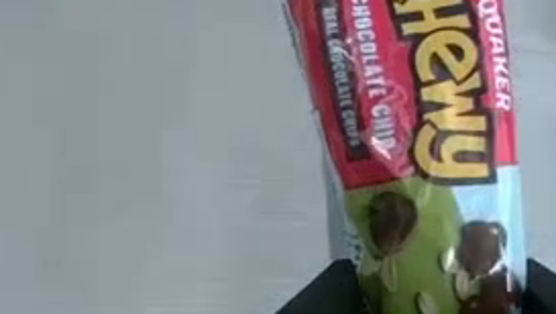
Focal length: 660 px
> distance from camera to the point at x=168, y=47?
Depth: 0.234 metres.
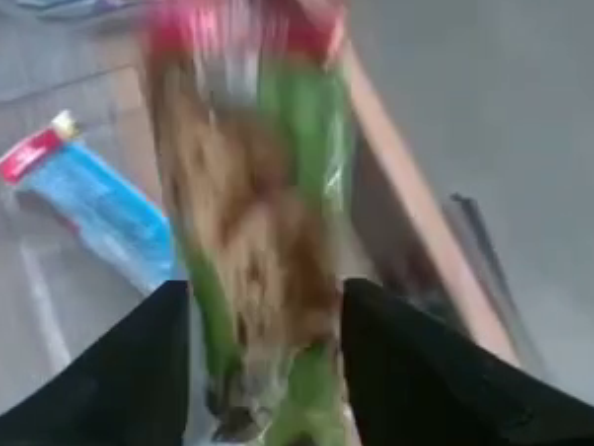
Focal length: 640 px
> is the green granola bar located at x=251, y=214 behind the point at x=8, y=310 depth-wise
No.
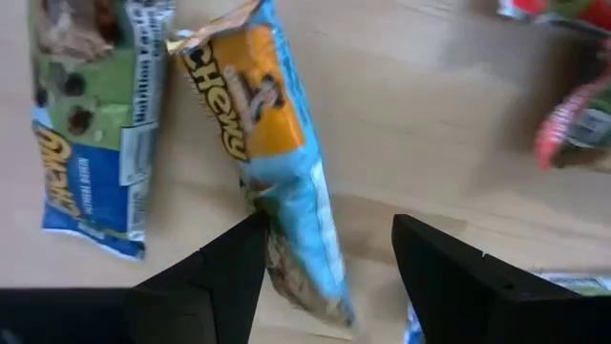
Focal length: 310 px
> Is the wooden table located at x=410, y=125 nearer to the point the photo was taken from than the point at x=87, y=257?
Yes.
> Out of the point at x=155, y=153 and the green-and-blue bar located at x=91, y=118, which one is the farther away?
The point at x=155, y=153 is further away.
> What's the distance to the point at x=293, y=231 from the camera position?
That's 0.101 metres.
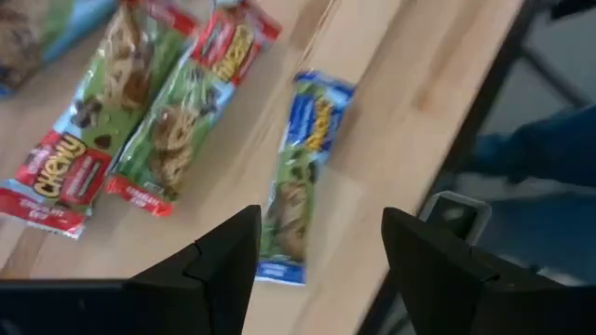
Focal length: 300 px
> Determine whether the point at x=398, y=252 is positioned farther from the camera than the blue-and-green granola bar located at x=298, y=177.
No.
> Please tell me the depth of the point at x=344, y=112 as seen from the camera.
The point at x=344, y=112 sits about 0.204 metres away.
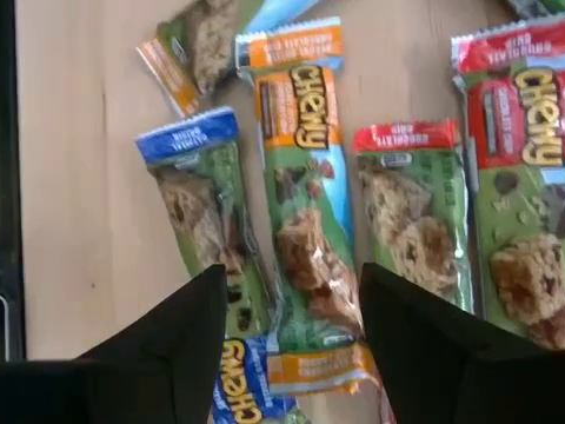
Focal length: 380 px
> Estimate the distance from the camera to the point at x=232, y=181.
About 0.148 metres from the camera.
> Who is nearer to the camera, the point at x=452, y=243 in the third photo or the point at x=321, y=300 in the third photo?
The point at x=452, y=243 in the third photo sits closer.
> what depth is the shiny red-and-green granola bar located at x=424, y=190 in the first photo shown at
Looks like 0.086 metres.
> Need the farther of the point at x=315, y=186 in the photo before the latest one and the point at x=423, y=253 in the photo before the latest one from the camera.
The point at x=315, y=186 in the photo before the latest one is deeper.
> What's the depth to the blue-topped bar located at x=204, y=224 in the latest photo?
Around 0.148 metres.
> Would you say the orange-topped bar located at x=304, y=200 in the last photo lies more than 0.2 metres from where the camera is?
No.
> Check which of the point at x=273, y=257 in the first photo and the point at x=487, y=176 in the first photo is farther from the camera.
The point at x=273, y=257 in the first photo, I'd say.
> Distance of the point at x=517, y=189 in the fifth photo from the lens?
0.128 metres, roughly.
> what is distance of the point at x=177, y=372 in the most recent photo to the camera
The camera is 0.060 metres from the point at x=177, y=372 in the most recent photo.
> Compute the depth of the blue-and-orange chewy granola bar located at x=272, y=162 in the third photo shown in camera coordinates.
Around 0.090 metres.
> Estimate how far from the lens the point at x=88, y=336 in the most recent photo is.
Roughly 0.173 metres.
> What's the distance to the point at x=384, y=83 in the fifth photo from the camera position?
It's 0.154 metres away.
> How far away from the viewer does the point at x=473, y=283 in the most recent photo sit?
About 0.132 metres.
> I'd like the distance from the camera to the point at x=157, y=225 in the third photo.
Somewhere near 0.125 metres.
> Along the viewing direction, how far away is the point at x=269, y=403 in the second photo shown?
Estimated at 0.127 metres.
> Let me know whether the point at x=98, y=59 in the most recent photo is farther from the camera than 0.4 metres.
No.
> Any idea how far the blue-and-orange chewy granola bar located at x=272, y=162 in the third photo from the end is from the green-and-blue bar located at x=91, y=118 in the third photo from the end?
Roughly 0.053 metres in a straight line.
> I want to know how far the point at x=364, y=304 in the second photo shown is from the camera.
The point at x=364, y=304 in the second photo shown sits about 0.094 metres away.
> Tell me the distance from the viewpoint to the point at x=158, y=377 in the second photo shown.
Roughly 0.073 metres.
